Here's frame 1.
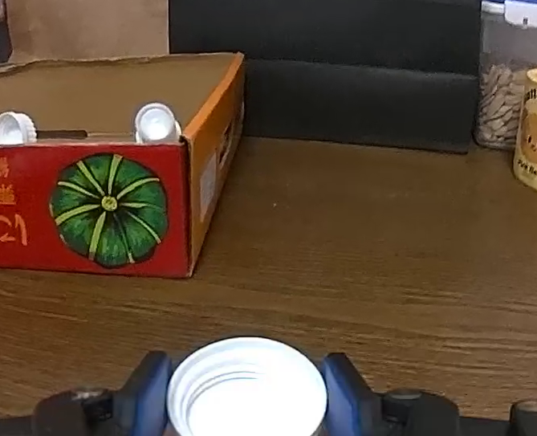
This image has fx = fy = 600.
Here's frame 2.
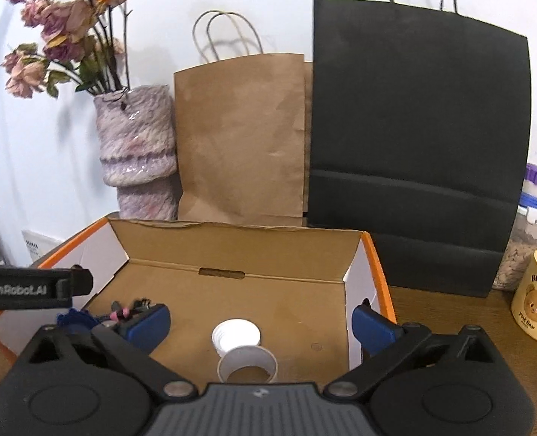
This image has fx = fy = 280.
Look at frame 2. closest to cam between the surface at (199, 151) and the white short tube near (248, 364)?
the white short tube near (248, 364)

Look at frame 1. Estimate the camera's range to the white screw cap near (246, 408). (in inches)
5.1 inches

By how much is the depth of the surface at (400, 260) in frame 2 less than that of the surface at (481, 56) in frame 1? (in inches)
6.0 inches

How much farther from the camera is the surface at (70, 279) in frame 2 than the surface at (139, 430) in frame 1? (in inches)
1.2 inches

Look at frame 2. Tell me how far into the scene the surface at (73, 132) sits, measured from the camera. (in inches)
21.6 inches

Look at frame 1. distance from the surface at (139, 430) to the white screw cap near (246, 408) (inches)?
1.4 inches

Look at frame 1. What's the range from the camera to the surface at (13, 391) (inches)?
8.4 inches

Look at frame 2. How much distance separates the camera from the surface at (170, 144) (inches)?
16.1 inches

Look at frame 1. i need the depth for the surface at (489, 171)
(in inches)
17.1 inches

